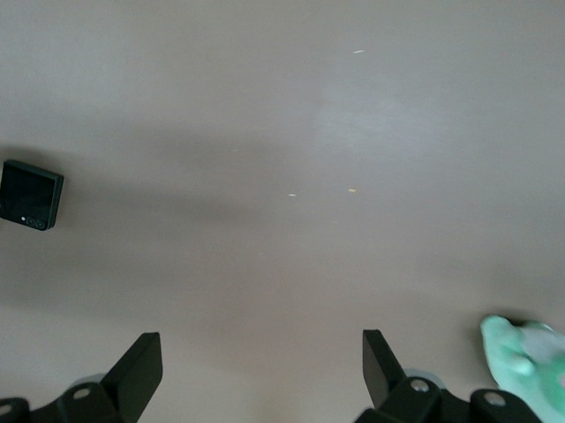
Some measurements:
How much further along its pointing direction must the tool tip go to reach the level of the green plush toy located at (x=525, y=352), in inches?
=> 9.8 in
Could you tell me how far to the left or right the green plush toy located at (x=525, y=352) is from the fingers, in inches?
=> Right 12.6 in
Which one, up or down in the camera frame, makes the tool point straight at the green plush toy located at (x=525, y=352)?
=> Down
